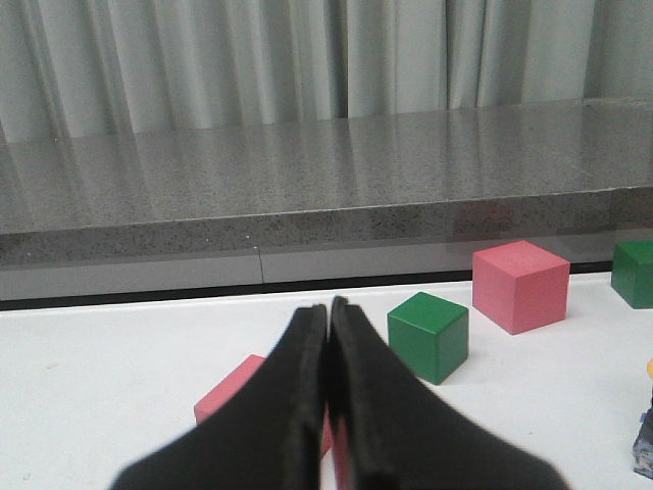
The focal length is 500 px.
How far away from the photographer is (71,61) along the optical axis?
1103mm

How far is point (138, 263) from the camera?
22.47 inches

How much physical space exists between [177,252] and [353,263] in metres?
0.198

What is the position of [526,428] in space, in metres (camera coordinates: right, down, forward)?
(0.141, 0.146, 0.357)

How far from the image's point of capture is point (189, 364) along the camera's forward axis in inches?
18.11

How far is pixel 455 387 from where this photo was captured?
0.403 metres

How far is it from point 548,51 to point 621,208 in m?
0.747

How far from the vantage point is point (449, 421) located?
0.070 m

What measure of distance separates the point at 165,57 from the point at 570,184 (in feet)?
3.060

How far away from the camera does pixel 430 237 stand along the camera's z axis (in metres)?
0.544

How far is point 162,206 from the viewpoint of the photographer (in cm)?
59.2

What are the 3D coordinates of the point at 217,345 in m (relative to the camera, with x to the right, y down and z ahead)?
(-0.106, 0.119, 0.485)

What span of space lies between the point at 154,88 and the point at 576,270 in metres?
0.974

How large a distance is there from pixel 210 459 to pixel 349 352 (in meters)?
0.038

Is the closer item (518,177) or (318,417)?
(318,417)

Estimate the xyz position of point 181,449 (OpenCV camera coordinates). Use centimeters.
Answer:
(-1.8, 2.8, 6.3)

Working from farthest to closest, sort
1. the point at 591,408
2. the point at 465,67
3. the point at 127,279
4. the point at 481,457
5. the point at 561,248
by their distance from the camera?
1. the point at 465,67
2. the point at 127,279
3. the point at 561,248
4. the point at 591,408
5. the point at 481,457

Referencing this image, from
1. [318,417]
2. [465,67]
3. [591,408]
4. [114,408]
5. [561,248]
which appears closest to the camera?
[318,417]

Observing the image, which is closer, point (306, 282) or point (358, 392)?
point (358, 392)

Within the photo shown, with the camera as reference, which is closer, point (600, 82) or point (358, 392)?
point (358, 392)

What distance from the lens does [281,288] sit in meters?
0.585

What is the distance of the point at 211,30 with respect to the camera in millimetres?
1125
